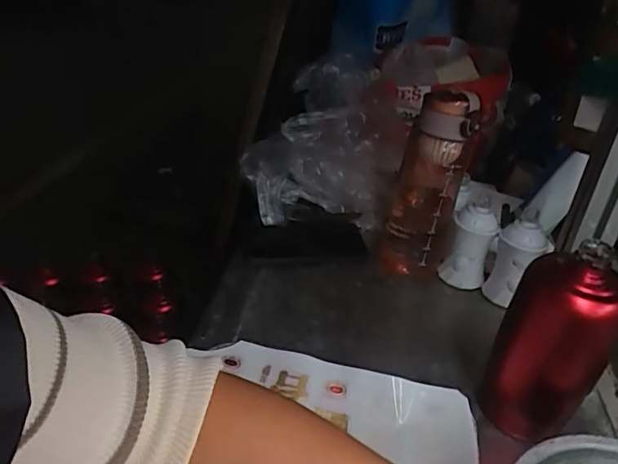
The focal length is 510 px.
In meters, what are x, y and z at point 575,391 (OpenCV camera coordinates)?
(0.222, 0.133, 0.420)

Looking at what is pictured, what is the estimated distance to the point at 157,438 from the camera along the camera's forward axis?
0.266 metres

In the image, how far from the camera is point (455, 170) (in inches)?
22.73

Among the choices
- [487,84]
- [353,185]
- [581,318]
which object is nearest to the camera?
[581,318]

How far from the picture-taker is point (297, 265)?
0.653 metres

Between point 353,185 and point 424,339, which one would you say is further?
point 353,185

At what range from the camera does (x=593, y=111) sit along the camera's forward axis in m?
0.514

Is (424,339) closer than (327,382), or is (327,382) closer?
(327,382)

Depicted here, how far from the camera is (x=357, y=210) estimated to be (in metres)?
0.752

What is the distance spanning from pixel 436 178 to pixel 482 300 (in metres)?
0.165

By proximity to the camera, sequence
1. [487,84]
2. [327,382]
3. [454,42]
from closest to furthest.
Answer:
[327,382]
[487,84]
[454,42]

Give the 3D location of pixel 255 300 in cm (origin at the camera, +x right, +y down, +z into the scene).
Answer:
(-6.3, 8.1, 60.3)

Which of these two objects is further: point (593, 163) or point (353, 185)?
point (353, 185)

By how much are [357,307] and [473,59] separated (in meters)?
0.634

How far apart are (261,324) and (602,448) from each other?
0.332 meters

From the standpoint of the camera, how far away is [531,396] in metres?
0.432

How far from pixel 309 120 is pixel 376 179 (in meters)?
0.142

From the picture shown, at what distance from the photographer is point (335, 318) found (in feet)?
1.893

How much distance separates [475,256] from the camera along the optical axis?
0.620 meters

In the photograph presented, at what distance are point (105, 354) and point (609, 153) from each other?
1.582 feet

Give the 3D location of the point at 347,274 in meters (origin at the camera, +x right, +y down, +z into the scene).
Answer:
(0.050, 0.054, 0.654)

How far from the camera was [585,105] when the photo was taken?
1.700 ft

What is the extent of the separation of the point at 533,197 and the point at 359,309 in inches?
15.09
